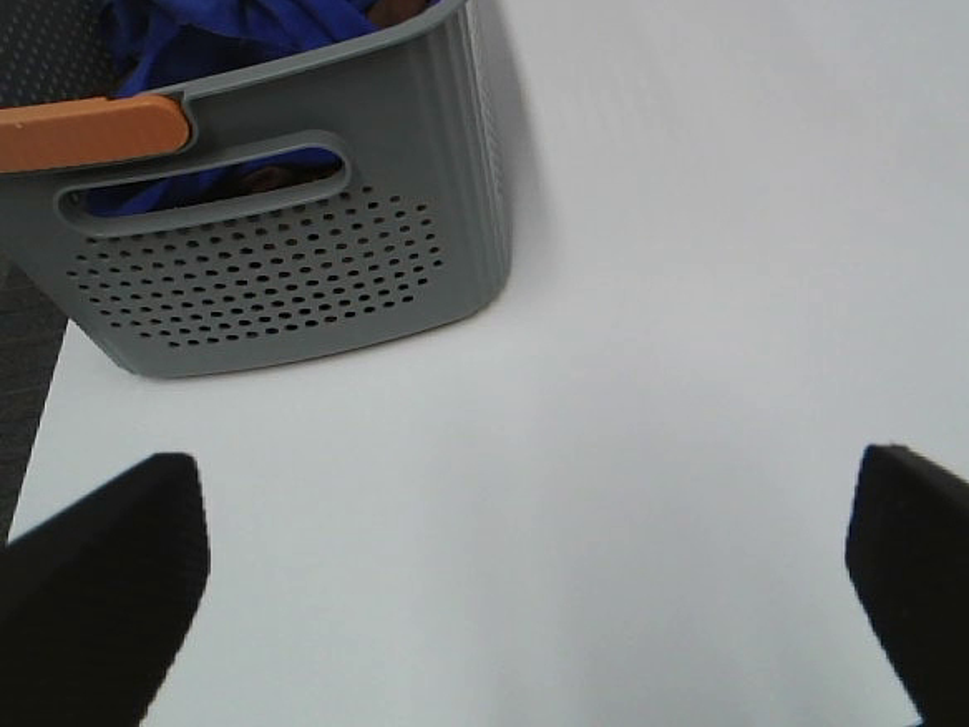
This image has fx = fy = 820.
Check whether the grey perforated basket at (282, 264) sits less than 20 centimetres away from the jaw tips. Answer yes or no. no
